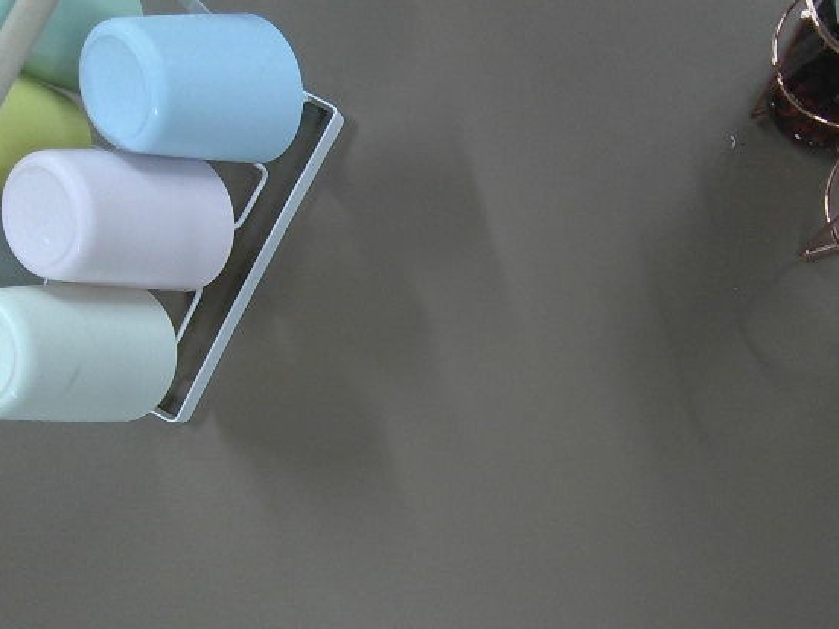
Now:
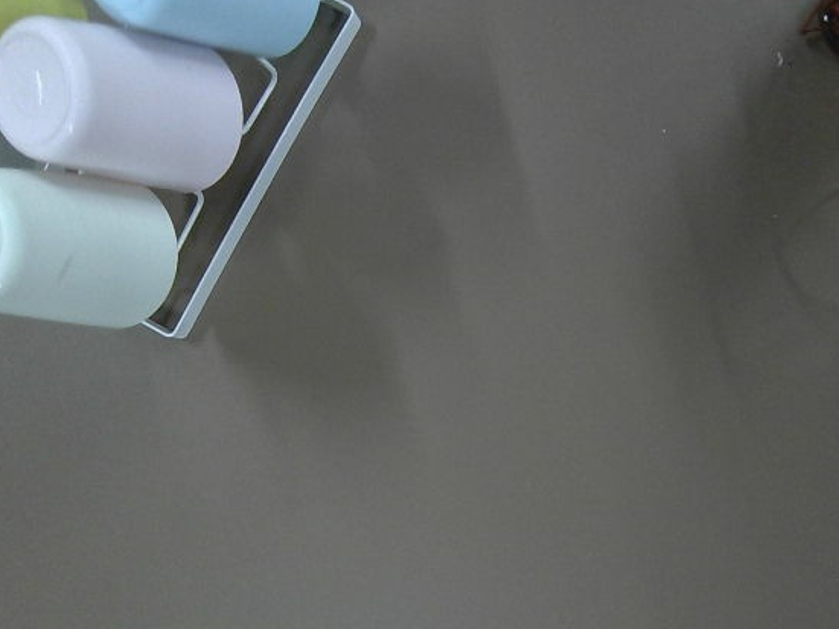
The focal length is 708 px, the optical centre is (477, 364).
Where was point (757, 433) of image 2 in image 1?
[730, 494]
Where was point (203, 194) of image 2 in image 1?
[201, 289]
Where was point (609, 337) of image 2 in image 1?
[586, 407]
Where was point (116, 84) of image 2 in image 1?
[117, 207]
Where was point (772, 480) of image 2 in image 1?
[747, 539]
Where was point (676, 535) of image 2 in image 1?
[658, 595]
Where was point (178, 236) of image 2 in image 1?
[177, 332]
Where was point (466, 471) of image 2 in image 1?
[456, 539]
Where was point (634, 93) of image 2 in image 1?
[599, 178]
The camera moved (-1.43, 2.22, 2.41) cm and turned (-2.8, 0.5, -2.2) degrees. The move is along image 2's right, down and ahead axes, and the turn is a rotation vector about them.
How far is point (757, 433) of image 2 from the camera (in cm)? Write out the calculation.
Match in image 1: (730, 494)
Lens distortion: small
With the camera's turn undone = (730, 494) rotated by (2.8, -0.5, 2.2) degrees = (717, 468)
Parallax in x = 717 - 757 = -40 px
Pixels from centre = 717 - 477 = 240 px
Depth = (focal length × move right - pixels from centre × move ahead) / parallax = (708 × (-1.43) - 240 × 2.41) / (-40) = (-1012.44 - 578.4) / (-40) = -1590.84 / (-40) = 39.8 cm
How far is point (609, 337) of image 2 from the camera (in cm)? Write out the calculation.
Match in image 1: (586, 407)
Lens distortion: small
With the camera's turn undone = (586, 407) rotated by (2.8, -0.5, 2.2) degrees = (578, 376)
Parallax in y = 376 - 337 = 39 px
Pixels from centre = 376 - 364 = 12 px
Depth = (focal length × move down - pixels from centre × move ahead) / parallax = (708 × 2.22 - 12 × 2.41) / 39 = (1571.76 - 28.92) / 39 = 1542.84 / 39 = 39.6 cm
